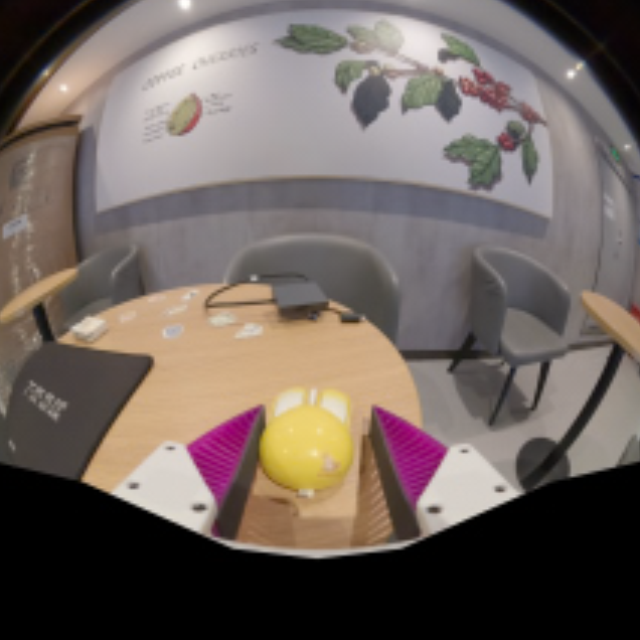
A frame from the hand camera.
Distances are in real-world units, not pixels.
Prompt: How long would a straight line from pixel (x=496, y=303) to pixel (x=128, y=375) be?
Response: 121.2 cm

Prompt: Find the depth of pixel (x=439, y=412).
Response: 125.7 cm

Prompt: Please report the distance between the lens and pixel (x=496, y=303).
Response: 94.7 cm

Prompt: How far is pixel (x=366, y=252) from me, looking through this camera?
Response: 102.5 cm

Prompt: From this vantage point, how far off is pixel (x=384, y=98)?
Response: 87.7 cm

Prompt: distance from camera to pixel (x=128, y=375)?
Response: 22.9 cm

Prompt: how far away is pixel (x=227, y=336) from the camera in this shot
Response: 32.3 cm

